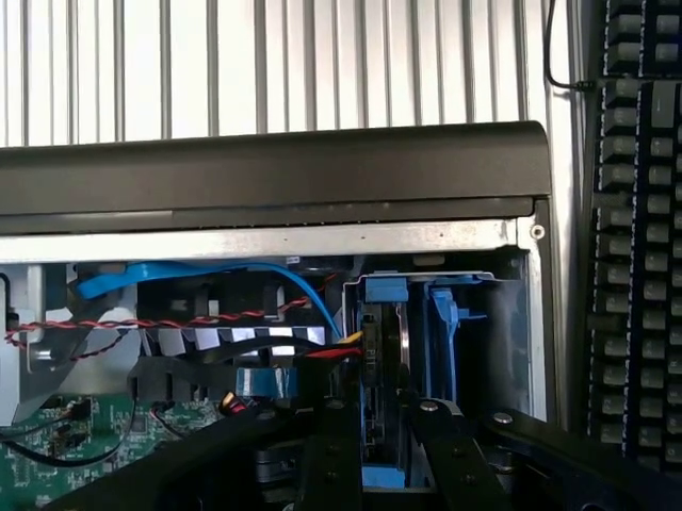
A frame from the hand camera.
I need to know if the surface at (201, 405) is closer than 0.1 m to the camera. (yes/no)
No.
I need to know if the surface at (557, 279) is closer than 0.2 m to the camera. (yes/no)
No.
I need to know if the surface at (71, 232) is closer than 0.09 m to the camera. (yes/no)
No.
